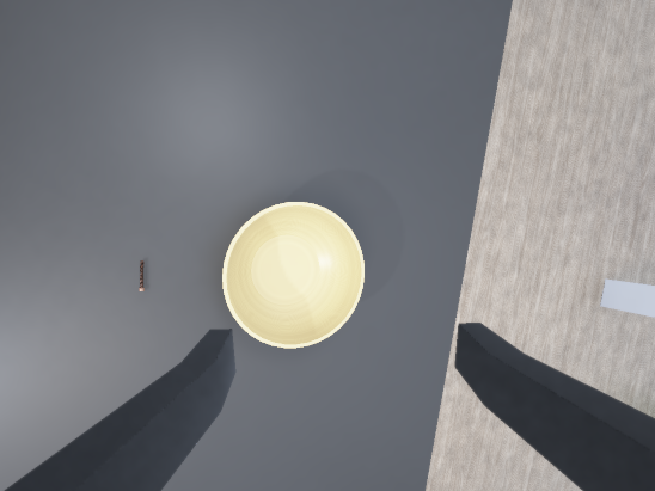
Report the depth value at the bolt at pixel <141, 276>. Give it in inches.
10.5
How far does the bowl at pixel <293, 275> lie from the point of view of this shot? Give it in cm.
31.4
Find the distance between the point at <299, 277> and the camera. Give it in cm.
31.6
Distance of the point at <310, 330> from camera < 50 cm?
Yes
